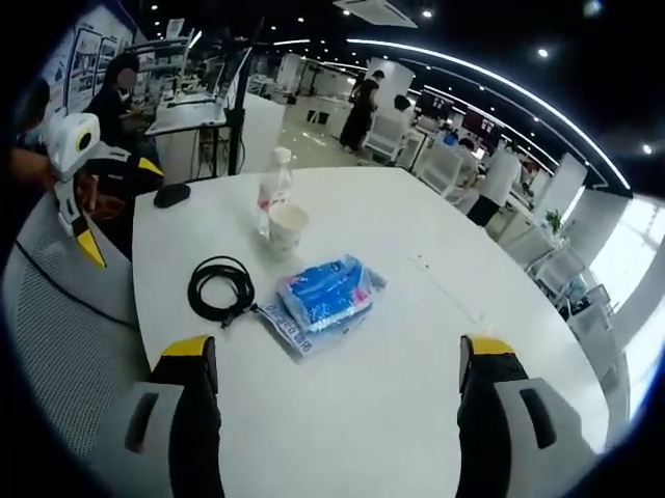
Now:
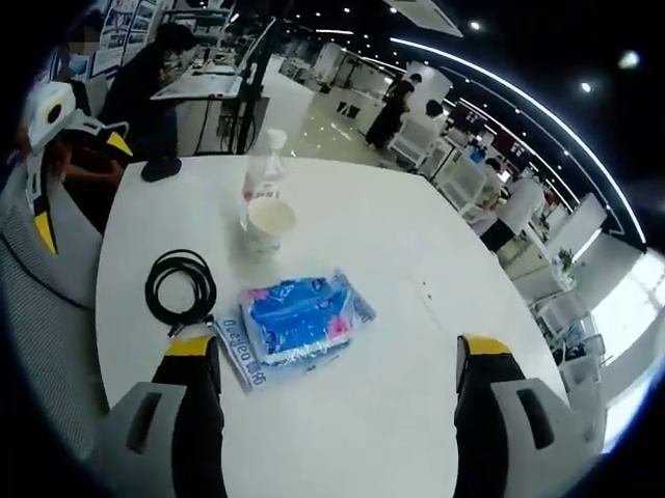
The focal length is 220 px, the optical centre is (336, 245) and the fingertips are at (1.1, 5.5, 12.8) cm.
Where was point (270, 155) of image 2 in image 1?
[280, 168]
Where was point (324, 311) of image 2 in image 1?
[346, 284]
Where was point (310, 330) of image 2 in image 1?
[339, 300]
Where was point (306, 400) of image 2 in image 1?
[341, 360]
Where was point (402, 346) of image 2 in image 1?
[414, 306]
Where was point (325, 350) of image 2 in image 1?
[352, 315]
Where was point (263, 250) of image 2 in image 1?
[286, 247]
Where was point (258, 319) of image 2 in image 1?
[298, 296]
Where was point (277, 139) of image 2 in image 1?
[284, 154]
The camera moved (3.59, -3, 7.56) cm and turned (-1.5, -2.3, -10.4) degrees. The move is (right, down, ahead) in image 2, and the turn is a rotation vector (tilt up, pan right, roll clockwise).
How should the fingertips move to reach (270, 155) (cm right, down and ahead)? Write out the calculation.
Match in image 1: (280, 168)
Lens distortion: too large to triangulate
Depth ≈ 28.0 cm
Right of the camera ≈ -9.2 cm
Down from the camera ≈ -12.6 cm
From the fingertips = (right, down, depth) − fingertips = (-9.2, -12.6, 28.0) − (1.1, 5.5, 12.8) = (-10.3, -18.1, 15.2) cm
Would the fingertips close on that exact spot? no
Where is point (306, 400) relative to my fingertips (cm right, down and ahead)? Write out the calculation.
Match in image 1: (341, 360)
Lens distortion: too large to triangulate
Depth ≈ 22.0 cm
Right of the camera ≈ -3.8 cm
Down from the camera ≈ 19.3 cm
From the fingertips = (right, down, depth) − fingertips = (-3.8, 19.3, 22.0) − (1.1, 5.5, 12.8) = (-4.9, 13.8, 9.2) cm
Would the fingertips close on that exact spot? no
